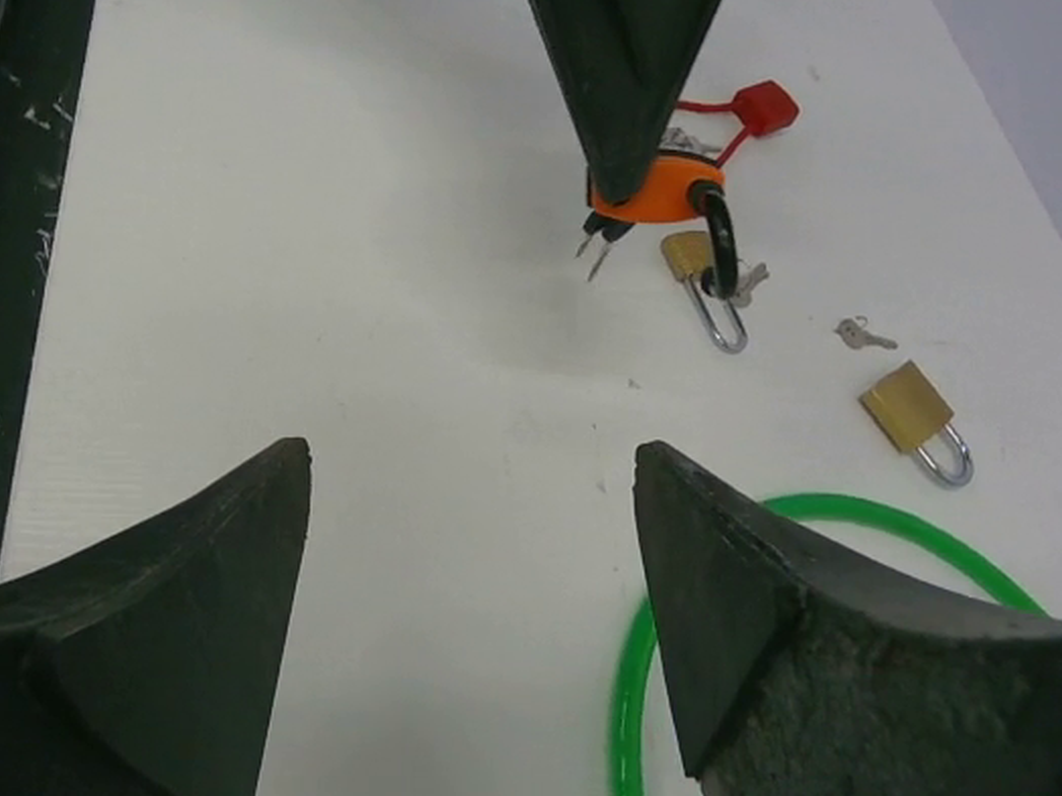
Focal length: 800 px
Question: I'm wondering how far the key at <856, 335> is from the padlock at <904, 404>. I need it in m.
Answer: Roughly 0.053 metres in a straight line.

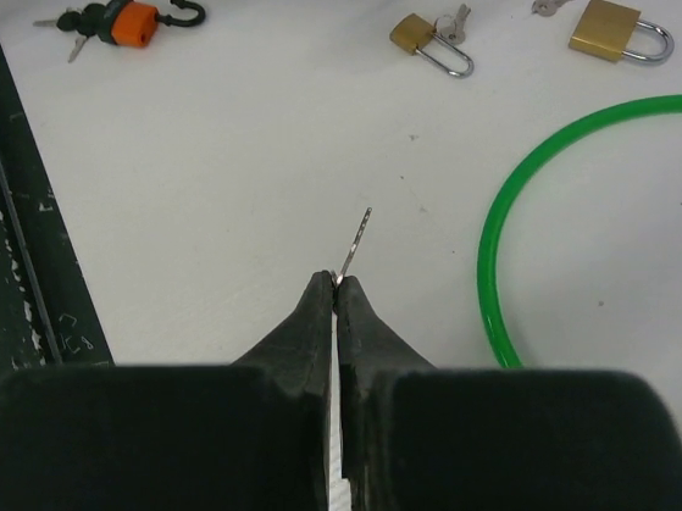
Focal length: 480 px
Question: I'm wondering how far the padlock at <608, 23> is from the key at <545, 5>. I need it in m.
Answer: Roughly 0.054 metres in a straight line.

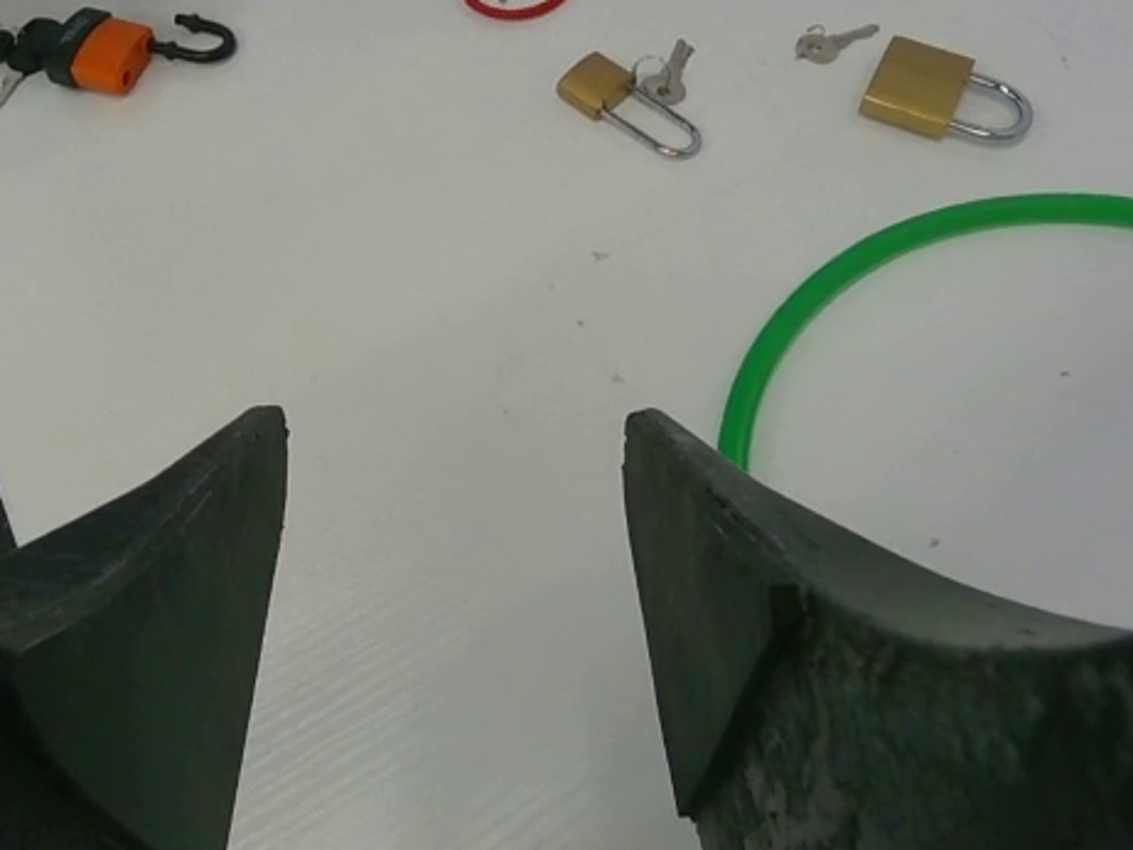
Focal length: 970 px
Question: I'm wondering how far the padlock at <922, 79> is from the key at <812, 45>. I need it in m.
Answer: Roughly 0.058 metres in a straight line.

